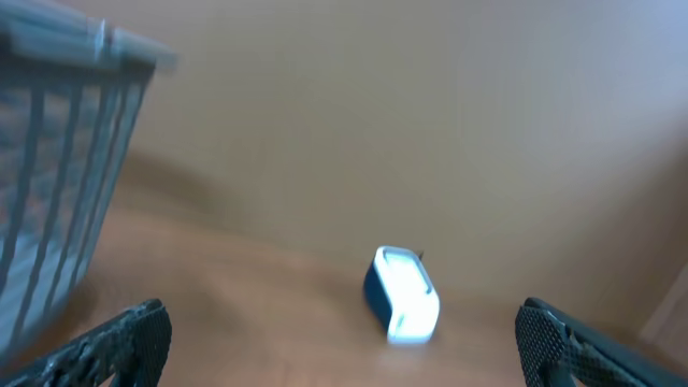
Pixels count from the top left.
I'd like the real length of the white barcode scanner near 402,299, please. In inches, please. Somewhere around 6.2 inches.
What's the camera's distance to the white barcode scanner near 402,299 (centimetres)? Roughly 50.8 centimetres.
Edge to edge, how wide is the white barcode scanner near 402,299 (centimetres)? Somewhere near 10.5 centimetres.
